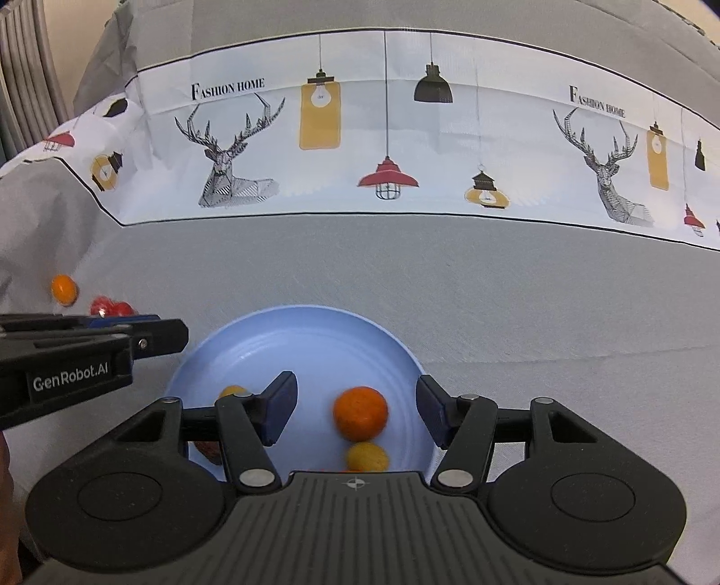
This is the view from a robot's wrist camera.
Along the viewing direction, how far away is pixel (177,285)? Report lengths in millimeters. Reply in plain English.
Somewhere near 337 mm.
Camera-to-pixel (209,238) range? Report lengths in millimeters. Reply in plain English.
Roughly 390 mm from the viewpoint.
From the camera's point of view, which is nearer: pixel (532,37) or pixel (338,404)? Reply in plain English.
I'd say pixel (338,404).
Checking: how far is pixel (542,246) from pixel (207,358)? Report lengths in millimeters. Reply in plain English.
374 mm
